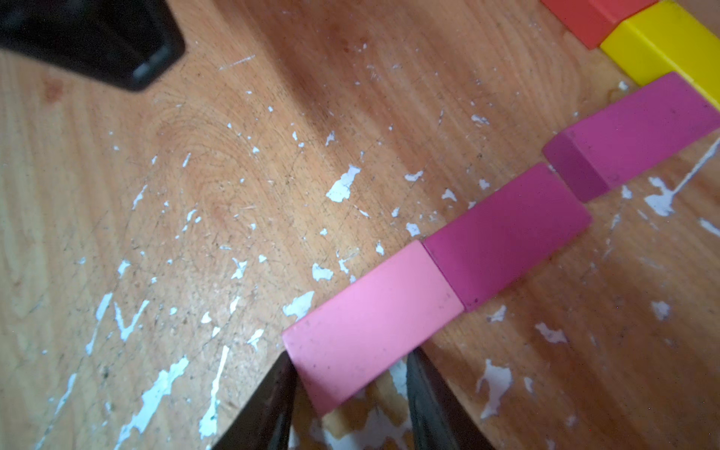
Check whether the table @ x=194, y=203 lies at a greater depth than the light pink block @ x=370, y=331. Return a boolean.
True
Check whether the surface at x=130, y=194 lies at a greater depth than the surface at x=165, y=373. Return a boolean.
True
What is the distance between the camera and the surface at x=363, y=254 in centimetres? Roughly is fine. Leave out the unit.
11
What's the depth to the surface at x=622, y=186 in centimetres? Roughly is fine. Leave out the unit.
12
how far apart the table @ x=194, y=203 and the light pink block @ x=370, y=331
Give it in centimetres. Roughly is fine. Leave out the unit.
10
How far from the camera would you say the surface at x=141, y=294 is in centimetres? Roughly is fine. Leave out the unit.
11
